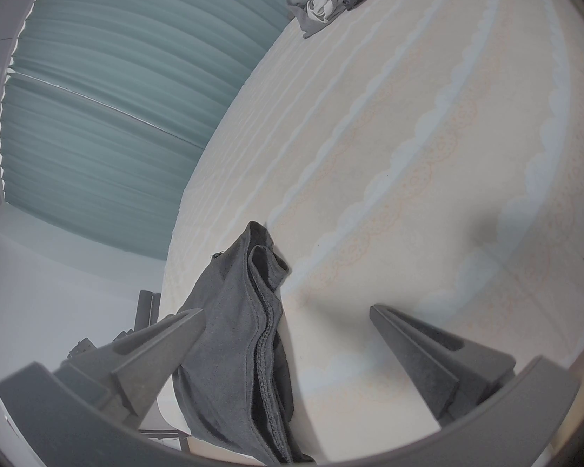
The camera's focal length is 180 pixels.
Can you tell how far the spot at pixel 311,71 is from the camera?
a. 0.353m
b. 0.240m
b. 0.240m

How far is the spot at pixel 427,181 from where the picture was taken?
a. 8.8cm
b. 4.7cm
a. 8.8cm

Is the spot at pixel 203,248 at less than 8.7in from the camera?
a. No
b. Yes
a. No

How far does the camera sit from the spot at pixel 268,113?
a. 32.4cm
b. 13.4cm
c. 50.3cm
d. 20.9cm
a. 32.4cm

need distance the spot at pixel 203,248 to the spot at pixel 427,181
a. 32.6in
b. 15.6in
b. 15.6in

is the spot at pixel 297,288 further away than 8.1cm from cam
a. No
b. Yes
b. Yes

